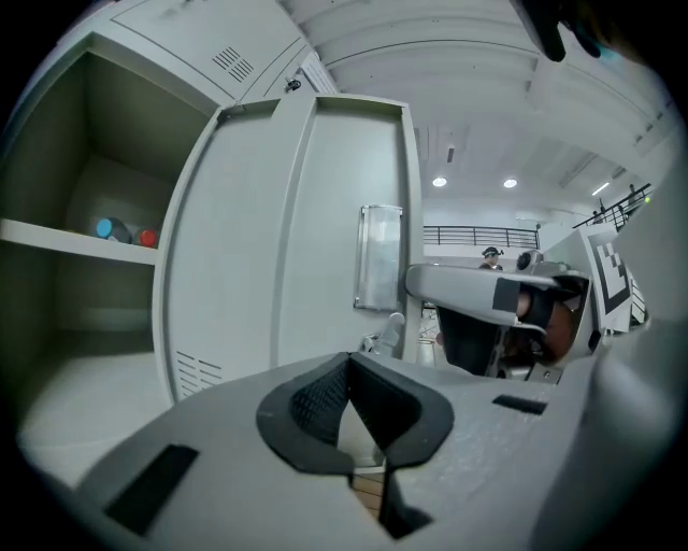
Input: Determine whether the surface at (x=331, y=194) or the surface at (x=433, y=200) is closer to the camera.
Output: The surface at (x=331, y=194).
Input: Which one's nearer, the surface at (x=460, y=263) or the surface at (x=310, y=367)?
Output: The surface at (x=310, y=367).
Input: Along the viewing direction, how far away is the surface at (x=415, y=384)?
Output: 2.4 inches.
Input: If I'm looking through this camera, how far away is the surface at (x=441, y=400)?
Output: 1.9 inches.
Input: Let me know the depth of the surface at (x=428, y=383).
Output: 2.4 inches.
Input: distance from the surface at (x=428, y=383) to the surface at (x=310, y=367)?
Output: 2.4 inches.
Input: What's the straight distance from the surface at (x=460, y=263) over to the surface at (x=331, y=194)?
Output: 249.8 inches.
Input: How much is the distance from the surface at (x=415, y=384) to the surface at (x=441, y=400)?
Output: 0.6 inches.
